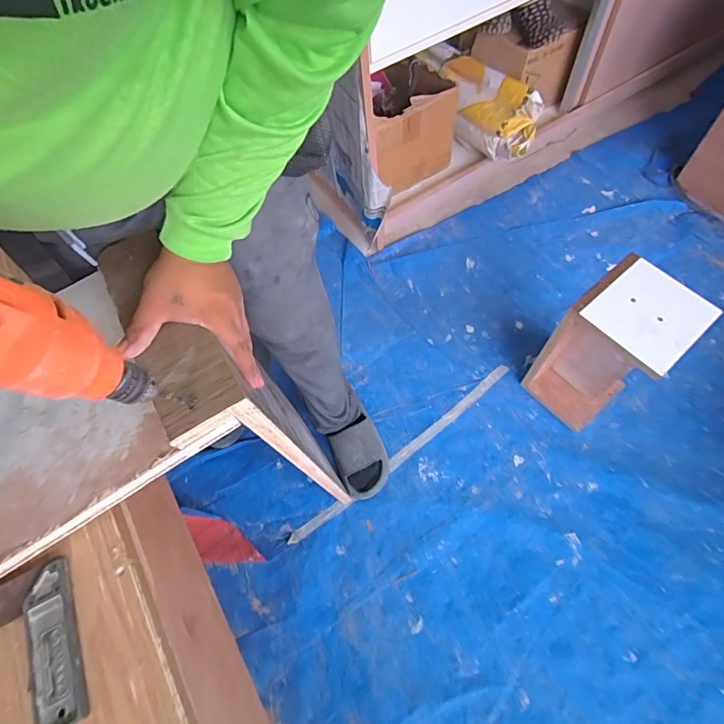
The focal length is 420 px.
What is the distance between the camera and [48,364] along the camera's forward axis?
24.7cm

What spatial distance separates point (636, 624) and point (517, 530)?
0.865 feet

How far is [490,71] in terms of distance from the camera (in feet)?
4.053

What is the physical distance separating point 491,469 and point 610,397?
350 millimetres

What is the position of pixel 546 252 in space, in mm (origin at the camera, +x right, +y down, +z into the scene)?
(556, -331, 1253)

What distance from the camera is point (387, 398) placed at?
1087 mm

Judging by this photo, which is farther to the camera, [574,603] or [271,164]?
[574,603]

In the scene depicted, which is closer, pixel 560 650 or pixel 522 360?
pixel 560 650

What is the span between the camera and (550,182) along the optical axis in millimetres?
1406

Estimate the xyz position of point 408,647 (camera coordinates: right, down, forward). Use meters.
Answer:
(0.093, 0.568, 0.864)

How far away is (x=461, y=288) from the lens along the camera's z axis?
122.7cm

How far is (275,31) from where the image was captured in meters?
0.279

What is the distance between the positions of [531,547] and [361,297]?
0.768 metres

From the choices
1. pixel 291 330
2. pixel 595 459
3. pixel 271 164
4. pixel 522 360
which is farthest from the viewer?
pixel 522 360

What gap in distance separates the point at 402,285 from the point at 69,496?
39.49 inches

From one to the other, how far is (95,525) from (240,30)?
0.425m

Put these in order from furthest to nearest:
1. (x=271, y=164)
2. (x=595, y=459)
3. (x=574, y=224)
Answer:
1. (x=574, y=224)
2. (x=595, y=459)
3. (x=271, y=164)

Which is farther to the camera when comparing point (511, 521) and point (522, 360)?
point (522, 360)

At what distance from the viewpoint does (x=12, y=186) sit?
0.249 m

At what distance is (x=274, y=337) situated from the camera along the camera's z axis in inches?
25.12

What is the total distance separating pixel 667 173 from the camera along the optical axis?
135.3 centimetres

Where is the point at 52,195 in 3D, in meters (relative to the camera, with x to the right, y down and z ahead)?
(-0.198, -0.107, 0.271)

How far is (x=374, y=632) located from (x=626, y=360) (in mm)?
748
